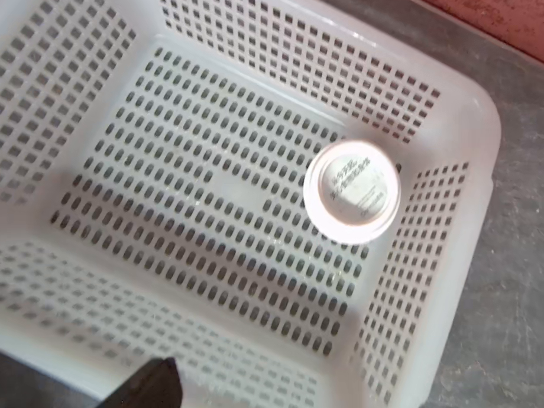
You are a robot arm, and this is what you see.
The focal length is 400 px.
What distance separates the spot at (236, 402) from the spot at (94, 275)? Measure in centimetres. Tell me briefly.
The spot at (236, 402) and the spot at (94, 275) sit about 15.7 cm from each other.
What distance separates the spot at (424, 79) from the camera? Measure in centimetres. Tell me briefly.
The depth of the spot at (424, 79) is 27.4 cm.
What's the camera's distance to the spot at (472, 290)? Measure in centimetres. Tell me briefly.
The camera sees the spot at (472, 290) at a depth of 34.3 cm.
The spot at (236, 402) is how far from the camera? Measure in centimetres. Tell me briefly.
The estimated depth of the spot at (236, 402) from the camera is 27.4 cm.
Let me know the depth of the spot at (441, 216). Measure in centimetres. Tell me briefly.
The depth of the spot at (441, 216) is 27.8 cm.
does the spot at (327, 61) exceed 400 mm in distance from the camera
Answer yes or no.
no
